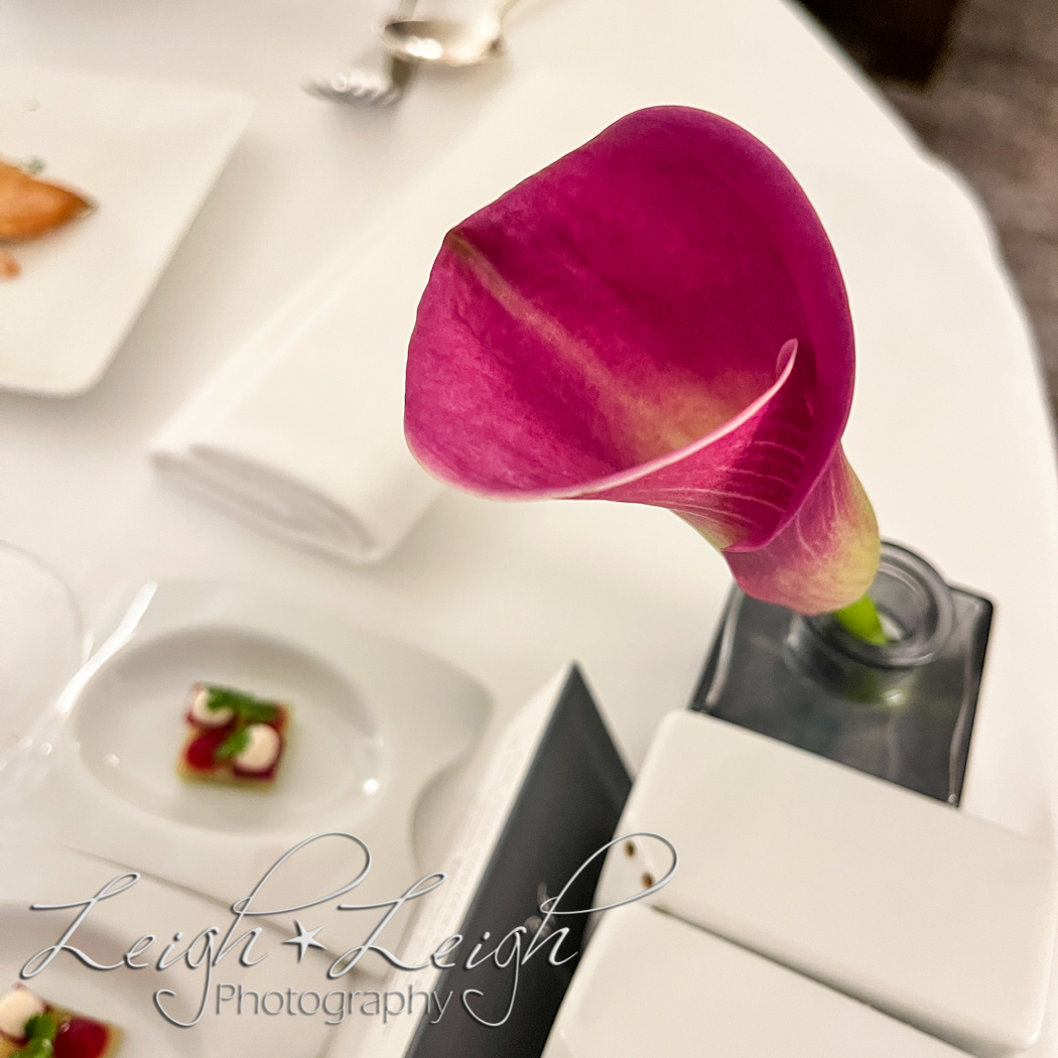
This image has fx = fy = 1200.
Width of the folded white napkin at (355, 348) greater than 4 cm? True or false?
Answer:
true
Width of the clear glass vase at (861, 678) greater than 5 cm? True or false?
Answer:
true
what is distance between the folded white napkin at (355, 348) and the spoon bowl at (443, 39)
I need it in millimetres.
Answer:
around 232 mm
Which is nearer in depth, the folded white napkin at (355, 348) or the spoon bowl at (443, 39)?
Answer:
the folded white napkin
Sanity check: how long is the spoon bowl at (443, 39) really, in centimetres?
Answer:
around 5.8 cm
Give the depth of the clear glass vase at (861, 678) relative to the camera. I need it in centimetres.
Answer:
around 34.5 cm
